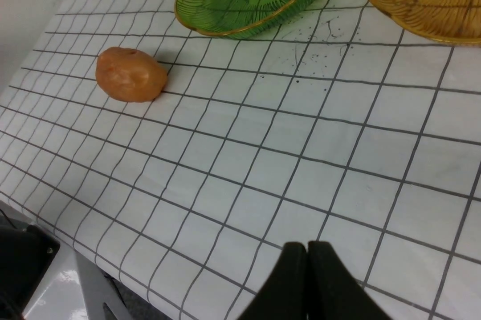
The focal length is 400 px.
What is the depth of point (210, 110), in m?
0.44
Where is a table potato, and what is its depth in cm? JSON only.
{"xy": [129, 74], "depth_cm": 45.7}
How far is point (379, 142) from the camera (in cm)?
32.5
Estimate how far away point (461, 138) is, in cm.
29.3
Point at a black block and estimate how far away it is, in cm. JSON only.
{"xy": [22, 262], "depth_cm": 43.7}
